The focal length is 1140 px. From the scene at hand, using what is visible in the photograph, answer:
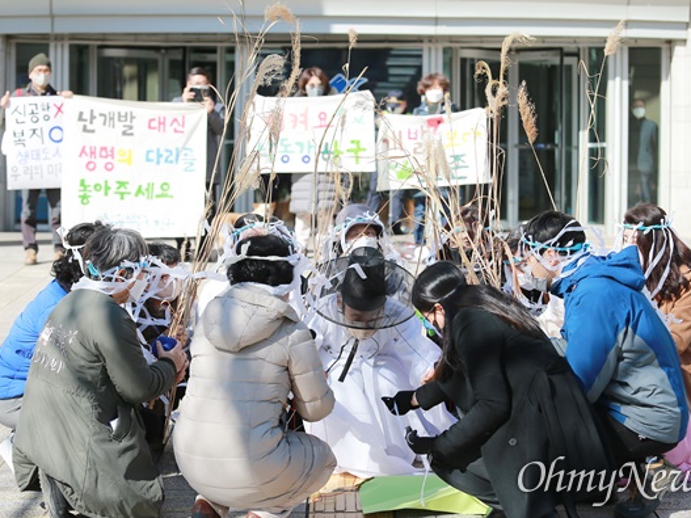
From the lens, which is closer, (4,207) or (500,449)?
(500,449)

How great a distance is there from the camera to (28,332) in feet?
14.8

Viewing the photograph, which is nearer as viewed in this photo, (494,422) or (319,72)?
(494,422)

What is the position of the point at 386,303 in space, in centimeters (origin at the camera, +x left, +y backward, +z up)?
(-17, -470, -18)

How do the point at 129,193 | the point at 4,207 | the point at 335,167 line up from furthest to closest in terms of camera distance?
the point at 4,207
the point at 129,193
the point at 335,167

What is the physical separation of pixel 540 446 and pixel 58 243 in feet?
21.7

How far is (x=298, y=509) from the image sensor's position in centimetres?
436

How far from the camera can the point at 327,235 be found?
19.2 feet

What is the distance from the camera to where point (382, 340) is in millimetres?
4937

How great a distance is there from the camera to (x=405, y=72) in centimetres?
1267

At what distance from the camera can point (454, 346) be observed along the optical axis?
3.86m

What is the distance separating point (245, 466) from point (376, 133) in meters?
7.46

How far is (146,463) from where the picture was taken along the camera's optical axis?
13.5 ft

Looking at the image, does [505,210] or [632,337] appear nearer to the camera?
[632,337]

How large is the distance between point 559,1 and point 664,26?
1209 mm

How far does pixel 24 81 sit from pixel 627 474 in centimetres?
993

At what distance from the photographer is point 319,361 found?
12.9 ft

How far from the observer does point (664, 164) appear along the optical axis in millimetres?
12610

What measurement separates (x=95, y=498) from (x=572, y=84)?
10.4 meters

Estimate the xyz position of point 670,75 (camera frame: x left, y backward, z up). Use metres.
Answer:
(-3.60, -12.58, 2.03)

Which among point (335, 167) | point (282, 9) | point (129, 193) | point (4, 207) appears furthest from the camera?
point (4, 207)

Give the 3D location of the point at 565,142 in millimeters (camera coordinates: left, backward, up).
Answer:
(-2594, -13385, 1374)

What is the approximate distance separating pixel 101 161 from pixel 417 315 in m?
4.21
